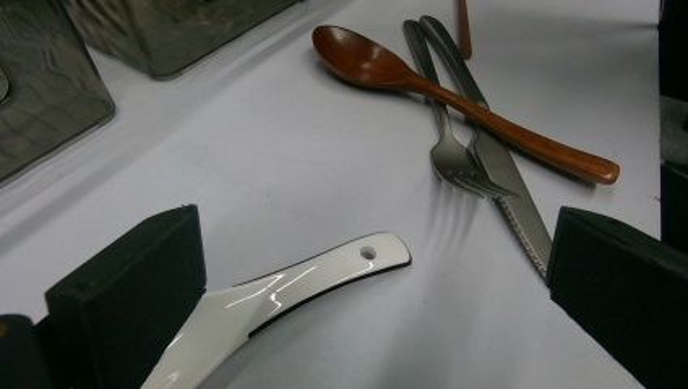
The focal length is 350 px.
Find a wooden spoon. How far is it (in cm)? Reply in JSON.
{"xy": [359, 60], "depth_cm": 21.0}
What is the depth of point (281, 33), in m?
0.247
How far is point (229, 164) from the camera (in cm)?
17.0
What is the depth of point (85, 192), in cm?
15.4
